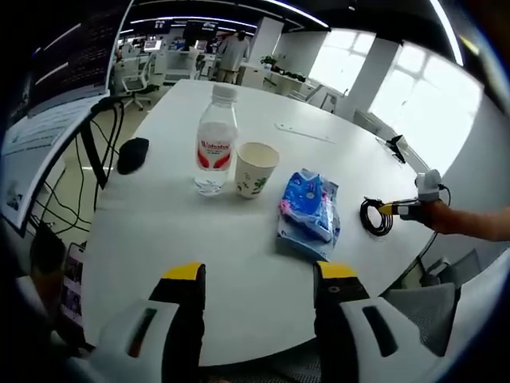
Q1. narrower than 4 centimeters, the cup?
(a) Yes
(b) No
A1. (b) No

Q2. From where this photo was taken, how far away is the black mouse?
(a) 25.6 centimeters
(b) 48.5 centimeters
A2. (a) 25.6 centimeters

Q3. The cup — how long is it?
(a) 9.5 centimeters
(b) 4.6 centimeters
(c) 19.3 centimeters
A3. (a) 9.5 centimeters

